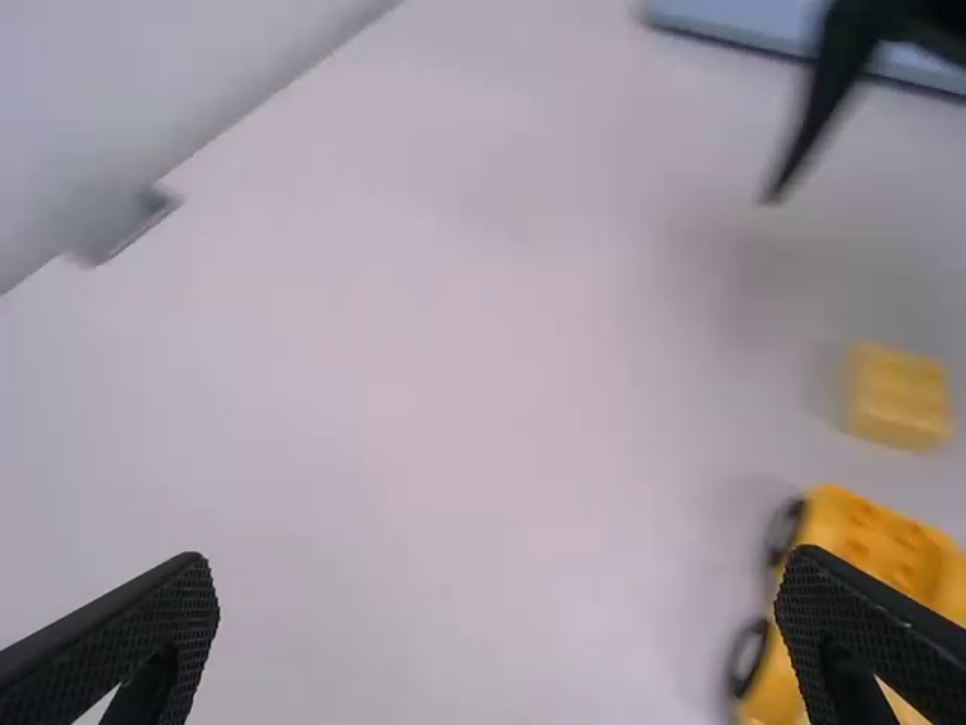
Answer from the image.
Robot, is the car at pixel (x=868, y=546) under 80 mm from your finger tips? nope
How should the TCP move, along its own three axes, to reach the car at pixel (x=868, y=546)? right: 130 mm, then down: 73 mm, then forward: 86 mm
